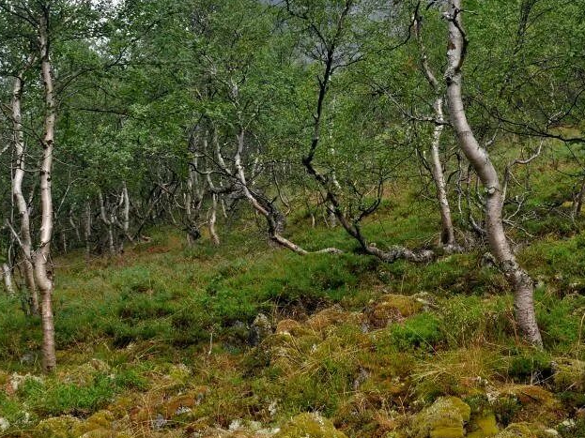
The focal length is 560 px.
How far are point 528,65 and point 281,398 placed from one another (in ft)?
33.1

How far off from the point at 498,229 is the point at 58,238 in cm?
4527

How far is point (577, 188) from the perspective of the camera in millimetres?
18929

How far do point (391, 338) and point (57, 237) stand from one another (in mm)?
43383

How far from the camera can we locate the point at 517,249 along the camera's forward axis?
16304 millimetres

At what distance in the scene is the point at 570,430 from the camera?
707 cm

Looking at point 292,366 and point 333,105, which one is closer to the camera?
point 292,366

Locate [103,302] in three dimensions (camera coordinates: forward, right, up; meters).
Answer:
(19.49, -5.68, -2.54)

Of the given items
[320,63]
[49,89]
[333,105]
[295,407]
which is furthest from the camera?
[333,105]

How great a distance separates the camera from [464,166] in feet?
69.9

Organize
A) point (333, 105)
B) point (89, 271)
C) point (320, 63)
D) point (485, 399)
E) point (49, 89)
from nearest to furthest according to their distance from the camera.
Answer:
point (485, 399), point (49, 89), point (320, 63), point (333, 105), point (89, 271)

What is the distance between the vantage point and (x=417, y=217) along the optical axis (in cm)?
2390

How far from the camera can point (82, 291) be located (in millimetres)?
23113

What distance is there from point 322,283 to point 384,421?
357 inches

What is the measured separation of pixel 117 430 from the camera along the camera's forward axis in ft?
34.7

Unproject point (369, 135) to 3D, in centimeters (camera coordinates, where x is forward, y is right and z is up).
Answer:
(2138, 302, 322)

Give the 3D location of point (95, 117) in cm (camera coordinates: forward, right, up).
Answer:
(2696, -846, 459)

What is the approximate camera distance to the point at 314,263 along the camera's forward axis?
18.8 m

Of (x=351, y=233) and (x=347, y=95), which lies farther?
(x=347, y=95)

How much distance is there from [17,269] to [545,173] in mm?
31754

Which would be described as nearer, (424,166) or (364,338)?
(364,338)

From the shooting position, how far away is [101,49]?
2021cm

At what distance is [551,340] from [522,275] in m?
1.48
